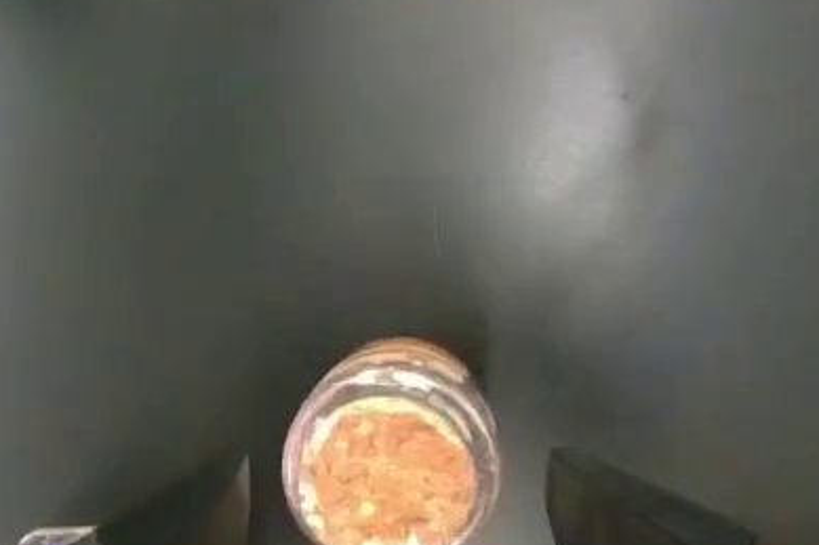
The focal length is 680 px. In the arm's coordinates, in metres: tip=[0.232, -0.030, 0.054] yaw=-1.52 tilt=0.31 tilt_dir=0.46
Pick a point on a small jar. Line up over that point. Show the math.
Small jar: pixel (390, 463)
Spot straight below the gripper: (402, 468)
Error right in the image ≈ -0.002 m
Error up in the image ≈ 0.001 m
Image right, in the arm's axes = (cos(yaw), sin(yaw)) = (cos(-1.52), sin(-1.52)) = (0.051, -0.999)
Image up, in the arm's axes = (-sin(yaw), cos(yaw)) = (0.999, 0.051)
Move = error right * image right + error up * image up = -0.002 * (0.051, -0.999) + 0.001 * (0.999, 0.051) = (0.001, 0.002) m
New position = tip + move = (0.232, -0.030) + (0.001, 0.002) = (0.233, -0.028) m
Length of the move = sqrt(0.001^2 + 0.002^2) = 0.002 m
Lined up already (within 0.02 m)? 0.002 < 0.02, so yes
